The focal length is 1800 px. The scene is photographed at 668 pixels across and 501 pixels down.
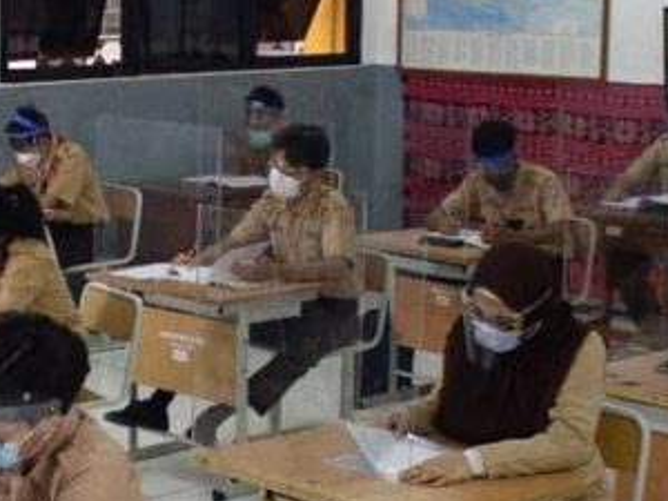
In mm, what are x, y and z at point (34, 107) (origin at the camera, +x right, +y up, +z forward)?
(-1362, 653, 8166)

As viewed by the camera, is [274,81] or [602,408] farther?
[274,81]

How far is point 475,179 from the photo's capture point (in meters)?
7.25

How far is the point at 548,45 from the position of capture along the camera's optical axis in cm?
916

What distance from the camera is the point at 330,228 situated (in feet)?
21.0

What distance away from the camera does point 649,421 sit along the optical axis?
4.85m

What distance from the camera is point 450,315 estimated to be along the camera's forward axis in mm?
6862

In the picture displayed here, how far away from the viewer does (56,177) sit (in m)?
7.46

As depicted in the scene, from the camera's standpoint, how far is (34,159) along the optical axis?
7350mm

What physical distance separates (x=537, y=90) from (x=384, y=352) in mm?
2298

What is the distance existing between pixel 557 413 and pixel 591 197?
3.79 metres

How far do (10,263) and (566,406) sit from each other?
1927 millimetres

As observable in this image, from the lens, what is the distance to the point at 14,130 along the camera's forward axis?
23.8ft

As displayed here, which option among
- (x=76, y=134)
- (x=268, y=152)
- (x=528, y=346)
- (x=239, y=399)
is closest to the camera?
(x=528, y=346)

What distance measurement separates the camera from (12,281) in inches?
205

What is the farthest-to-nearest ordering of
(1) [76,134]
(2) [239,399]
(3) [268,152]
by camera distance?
1. (1) [76,134]
2. (3) [268,152]
3. (2) [239,399]

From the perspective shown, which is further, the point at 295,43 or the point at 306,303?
the point at 295,43

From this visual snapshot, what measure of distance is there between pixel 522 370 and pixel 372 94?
600 centimetres

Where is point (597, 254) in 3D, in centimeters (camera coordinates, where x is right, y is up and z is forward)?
(99, -2, 700)

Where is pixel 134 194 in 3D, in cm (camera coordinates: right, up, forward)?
(-86, 24, 781)

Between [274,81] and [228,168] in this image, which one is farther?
[274,81]

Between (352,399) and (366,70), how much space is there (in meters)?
3.53

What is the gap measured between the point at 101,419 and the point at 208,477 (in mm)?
427
